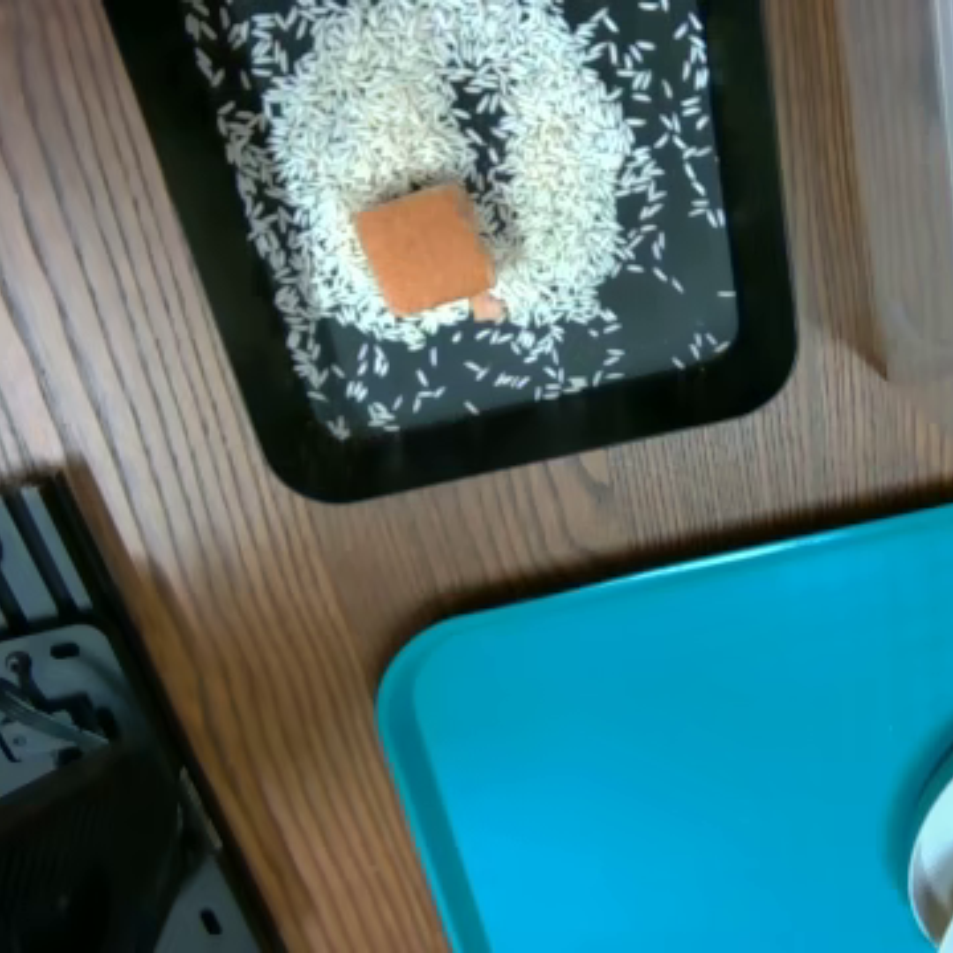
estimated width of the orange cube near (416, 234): 3.7 centimeters
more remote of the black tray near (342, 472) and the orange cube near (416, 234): The black tray
